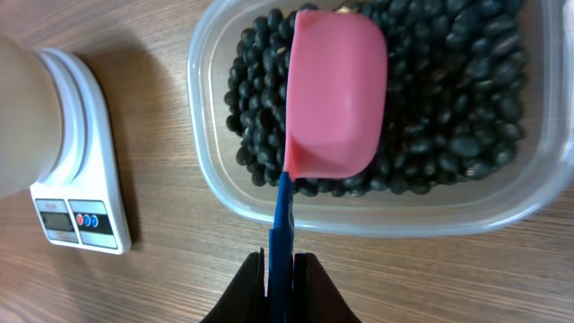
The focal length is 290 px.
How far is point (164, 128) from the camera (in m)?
0.271
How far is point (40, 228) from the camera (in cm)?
40.6
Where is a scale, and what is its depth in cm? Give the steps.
Position in the image: (76, 196)
Edge pixels: (50, 48), (86, 249)
Span in the image = sqrt((86 - 50)**2 + (249 - 48)**2) = 204 px
Real span ~ 21.7 cm
Distance from the camera = focal length * real span / span in the image = 290 * 21.7 / 204 = 30.8 cm
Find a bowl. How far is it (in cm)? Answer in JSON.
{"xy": [469, 207], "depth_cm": 11.4}
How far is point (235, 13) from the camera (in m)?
0.143
